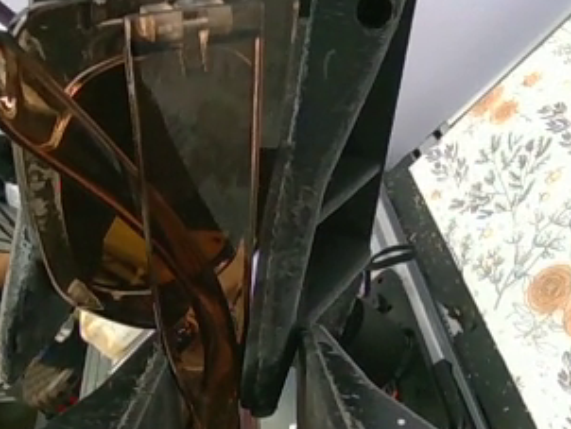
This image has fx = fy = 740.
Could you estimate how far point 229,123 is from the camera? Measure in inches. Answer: Maybe 4.3 in.
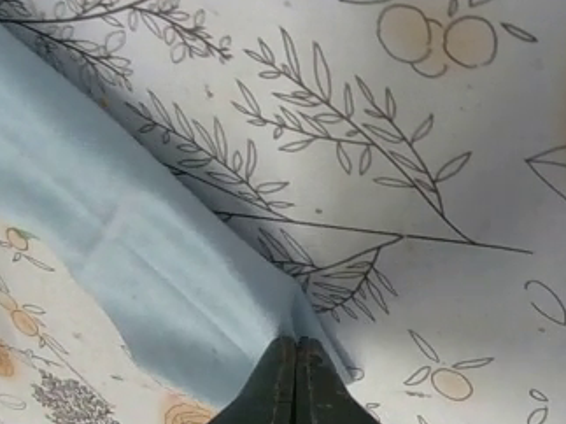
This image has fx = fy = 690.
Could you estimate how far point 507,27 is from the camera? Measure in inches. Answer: Maybe 4.0 in.
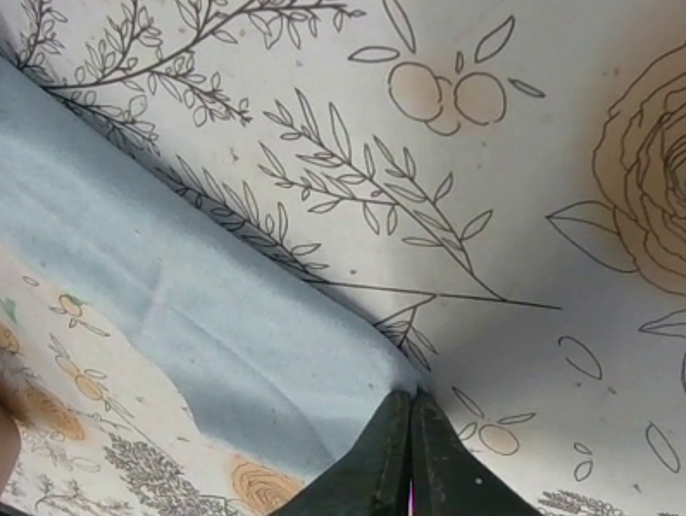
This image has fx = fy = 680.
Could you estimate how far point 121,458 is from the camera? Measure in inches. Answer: Maybe 10.2 in.
